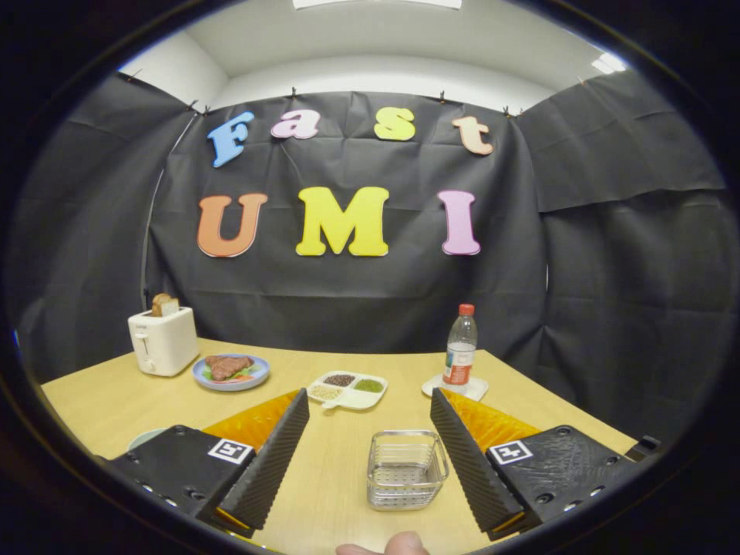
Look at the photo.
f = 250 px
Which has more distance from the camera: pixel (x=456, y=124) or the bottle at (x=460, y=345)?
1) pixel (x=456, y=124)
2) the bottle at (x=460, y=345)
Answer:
1
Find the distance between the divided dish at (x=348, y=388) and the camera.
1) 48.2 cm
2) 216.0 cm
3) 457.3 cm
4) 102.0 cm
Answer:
1
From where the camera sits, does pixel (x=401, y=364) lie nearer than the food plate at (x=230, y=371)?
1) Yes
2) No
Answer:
2
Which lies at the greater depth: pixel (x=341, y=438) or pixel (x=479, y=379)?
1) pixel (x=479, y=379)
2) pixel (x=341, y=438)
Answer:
1
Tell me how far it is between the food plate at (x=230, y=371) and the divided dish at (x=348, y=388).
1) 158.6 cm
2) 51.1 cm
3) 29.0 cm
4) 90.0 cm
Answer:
3
